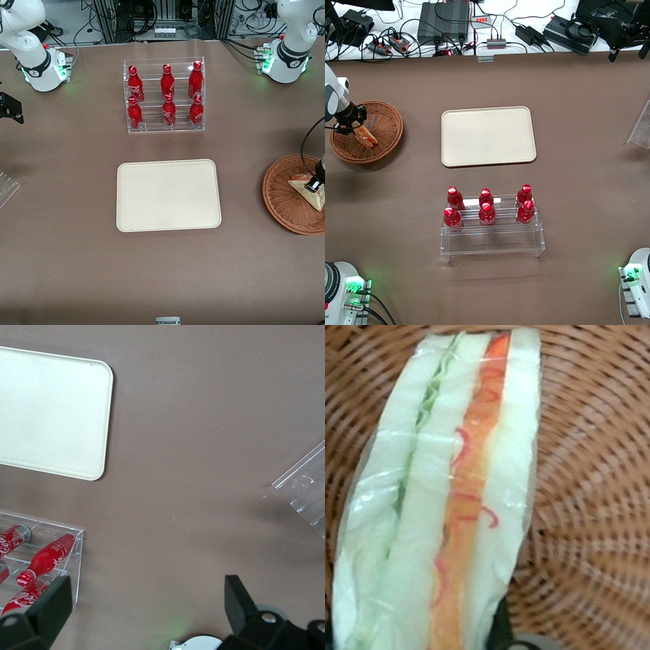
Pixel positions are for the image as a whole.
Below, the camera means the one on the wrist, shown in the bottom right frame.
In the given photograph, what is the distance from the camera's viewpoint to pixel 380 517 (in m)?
0.150

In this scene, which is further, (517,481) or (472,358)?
(472,358)

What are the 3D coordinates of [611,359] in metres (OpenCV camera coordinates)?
(0.051, -0.053, 0.213)

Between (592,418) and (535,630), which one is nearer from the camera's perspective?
(592,418)

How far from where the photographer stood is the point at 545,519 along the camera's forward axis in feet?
0.748

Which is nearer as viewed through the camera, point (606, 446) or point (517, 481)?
point (517, 481)

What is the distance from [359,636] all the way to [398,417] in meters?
0.074

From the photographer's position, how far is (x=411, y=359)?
7.67 inches

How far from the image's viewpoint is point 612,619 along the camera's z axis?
9.39 inches

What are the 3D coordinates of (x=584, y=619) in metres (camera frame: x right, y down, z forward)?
(0.043, 0.058, 0.238)

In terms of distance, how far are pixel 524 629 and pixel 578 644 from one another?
0.025 m

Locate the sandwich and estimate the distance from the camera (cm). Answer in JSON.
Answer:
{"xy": [435, 557], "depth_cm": 14.5}

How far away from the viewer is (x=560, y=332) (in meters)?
0.209

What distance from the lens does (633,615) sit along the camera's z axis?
23.8cm

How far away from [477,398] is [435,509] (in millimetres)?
46

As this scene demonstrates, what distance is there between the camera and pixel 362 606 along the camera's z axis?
13.5 cm

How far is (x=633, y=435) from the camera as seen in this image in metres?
0.221

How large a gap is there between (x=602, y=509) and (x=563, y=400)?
5.0 cm
